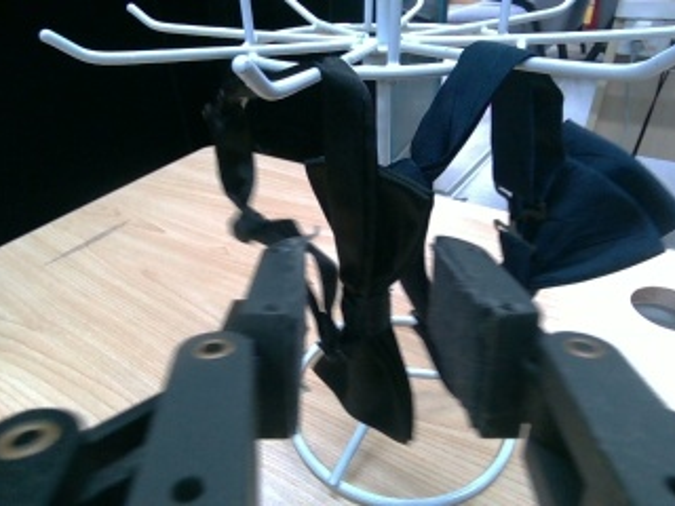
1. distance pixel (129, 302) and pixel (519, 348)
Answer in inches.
It comes to 14 in.
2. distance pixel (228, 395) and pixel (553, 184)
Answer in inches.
It comes to 5 in.
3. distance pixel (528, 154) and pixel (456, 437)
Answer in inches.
It comes to 7 in.
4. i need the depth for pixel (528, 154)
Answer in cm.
Approximately 14 cm.
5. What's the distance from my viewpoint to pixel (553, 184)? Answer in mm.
Around 146 mm.
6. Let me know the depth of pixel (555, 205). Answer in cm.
The depth is 15 cm.
